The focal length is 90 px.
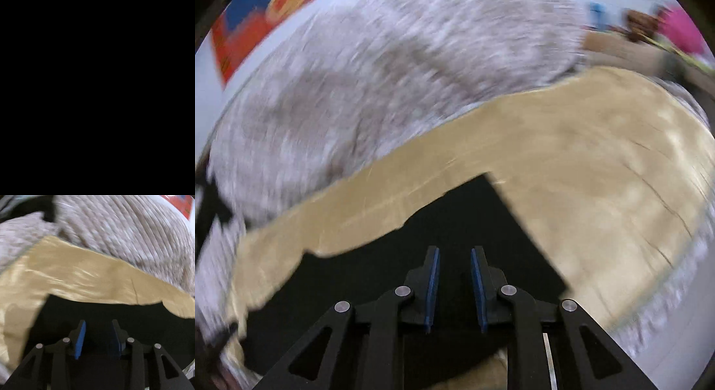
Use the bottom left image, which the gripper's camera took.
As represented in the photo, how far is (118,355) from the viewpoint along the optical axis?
0.062m

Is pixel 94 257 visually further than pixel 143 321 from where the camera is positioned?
Yes

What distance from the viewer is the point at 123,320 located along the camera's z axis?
0.624ft

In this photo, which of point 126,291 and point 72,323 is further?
point 126,291

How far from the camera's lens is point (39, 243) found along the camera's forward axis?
0.859ft

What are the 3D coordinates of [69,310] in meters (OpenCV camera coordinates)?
(-0.056, 0.036, 0.176)

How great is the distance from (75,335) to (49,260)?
266mm

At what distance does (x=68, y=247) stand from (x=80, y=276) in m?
0.180

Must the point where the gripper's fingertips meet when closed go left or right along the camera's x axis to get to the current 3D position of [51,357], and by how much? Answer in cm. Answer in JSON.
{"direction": "left", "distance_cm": 4.1}

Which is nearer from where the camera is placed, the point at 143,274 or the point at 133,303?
the point at 133,303

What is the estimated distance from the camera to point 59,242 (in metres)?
0.332

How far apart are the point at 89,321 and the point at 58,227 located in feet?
1.444

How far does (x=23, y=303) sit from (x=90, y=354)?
0.165 m

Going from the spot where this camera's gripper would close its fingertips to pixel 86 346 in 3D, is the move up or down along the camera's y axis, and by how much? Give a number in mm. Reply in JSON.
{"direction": "down", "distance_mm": 48}

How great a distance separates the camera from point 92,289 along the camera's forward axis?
9.83 inches

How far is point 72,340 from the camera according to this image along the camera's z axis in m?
0.074

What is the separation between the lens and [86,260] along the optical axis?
1.077 ft

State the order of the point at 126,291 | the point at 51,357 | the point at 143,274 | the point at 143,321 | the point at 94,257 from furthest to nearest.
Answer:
the point at 143,274
the point at 94,257
the point at 126,291
the point at 143,321
the point at 51,357

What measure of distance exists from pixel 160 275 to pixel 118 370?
1.923 ft

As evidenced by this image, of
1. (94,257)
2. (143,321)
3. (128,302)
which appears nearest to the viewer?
(143,321)

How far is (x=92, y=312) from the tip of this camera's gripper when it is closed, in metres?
0.060

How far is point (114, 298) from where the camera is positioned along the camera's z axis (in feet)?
0.776

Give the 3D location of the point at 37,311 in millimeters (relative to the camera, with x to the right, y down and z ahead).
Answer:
(-118, 35, 149)

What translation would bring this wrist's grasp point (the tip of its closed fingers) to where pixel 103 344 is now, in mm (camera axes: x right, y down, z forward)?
(10, 51, 17)

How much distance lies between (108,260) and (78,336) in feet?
1.161

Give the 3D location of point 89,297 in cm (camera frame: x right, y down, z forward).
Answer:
(-1.9, 1.2, 22.7)

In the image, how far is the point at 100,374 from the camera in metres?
0.103
